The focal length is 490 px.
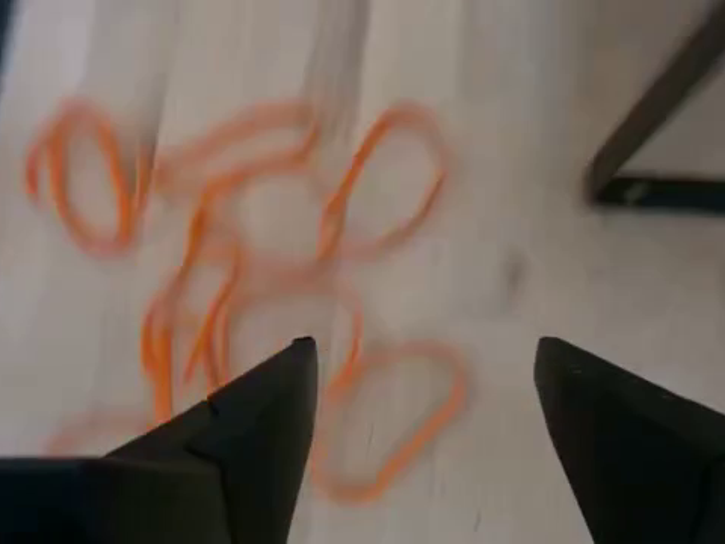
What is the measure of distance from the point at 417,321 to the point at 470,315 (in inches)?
0.89

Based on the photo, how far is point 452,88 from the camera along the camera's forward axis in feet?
0.72

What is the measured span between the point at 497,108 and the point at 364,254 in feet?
0.29

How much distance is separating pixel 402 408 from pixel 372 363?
0.90 inches

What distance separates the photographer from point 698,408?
70 millimetres

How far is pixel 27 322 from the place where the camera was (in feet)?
0.79

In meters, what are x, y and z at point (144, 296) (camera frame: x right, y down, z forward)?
(-0.103, 0.012, 0.234)

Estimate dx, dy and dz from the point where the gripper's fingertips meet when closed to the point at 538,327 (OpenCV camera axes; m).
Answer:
(0.058, 0.003, 0.089)

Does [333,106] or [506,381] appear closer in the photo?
[506,381]

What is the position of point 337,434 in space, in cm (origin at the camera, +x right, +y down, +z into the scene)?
(-1.0, 7.0, 21.0)

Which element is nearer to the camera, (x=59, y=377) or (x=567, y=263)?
(x=567, y=263)

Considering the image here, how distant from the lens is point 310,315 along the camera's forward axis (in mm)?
220

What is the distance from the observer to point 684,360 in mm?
185

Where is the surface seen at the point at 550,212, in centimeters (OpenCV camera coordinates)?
(8.0, -2.5, 20.4)

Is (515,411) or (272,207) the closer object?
(515,411)

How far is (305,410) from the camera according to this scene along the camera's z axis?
0.306ft

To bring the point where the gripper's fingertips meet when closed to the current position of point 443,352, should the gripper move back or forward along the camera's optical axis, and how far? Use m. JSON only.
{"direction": "forward", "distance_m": 0.097}

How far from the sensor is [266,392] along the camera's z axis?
0.255ft

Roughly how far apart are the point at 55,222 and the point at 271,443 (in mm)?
227

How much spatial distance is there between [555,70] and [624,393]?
0.594ft

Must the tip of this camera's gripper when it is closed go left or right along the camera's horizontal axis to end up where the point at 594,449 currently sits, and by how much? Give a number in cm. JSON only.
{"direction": "right", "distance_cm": 2.5}

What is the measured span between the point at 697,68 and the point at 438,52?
0.12 m

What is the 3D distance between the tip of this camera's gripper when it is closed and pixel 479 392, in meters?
0.10

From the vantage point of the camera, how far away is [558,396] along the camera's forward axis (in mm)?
93

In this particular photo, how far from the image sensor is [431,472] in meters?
0.20
